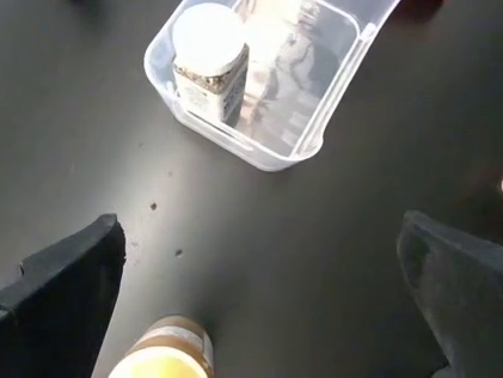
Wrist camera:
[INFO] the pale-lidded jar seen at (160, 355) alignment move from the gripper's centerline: left: 4.5 cm, then down: 11.2 cm
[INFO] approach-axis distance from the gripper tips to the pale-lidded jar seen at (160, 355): 6.4 cm
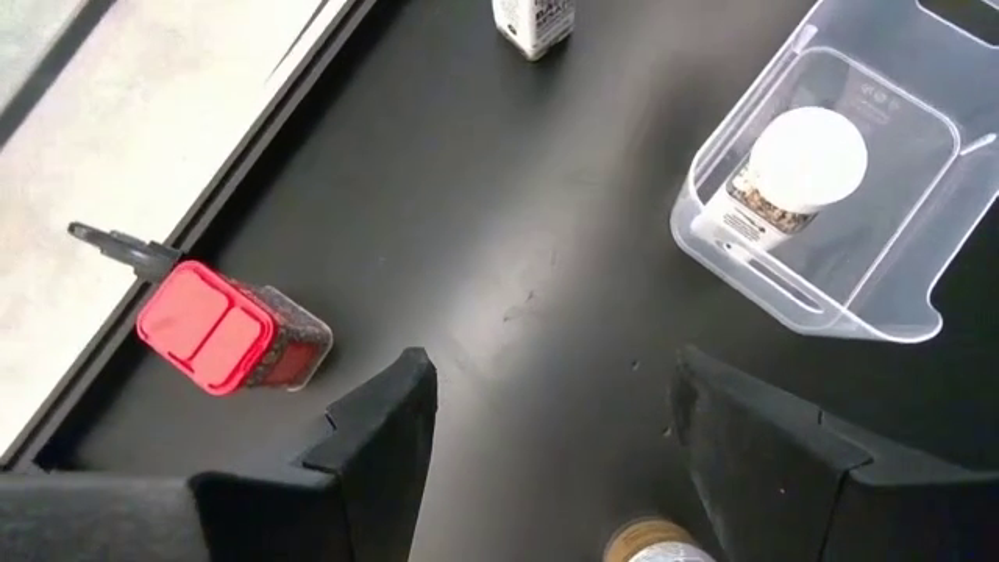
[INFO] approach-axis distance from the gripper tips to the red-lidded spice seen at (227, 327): 14.6 cm
